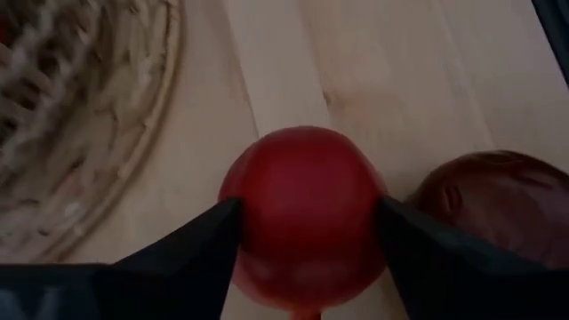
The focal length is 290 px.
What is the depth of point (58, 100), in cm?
14.5
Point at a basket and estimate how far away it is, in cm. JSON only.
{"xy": [90, 49], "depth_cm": 15.7}
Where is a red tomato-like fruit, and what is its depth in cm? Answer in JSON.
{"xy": [303, 178], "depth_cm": 9.6}
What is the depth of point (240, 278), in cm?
10.1
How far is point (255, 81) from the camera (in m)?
0.184
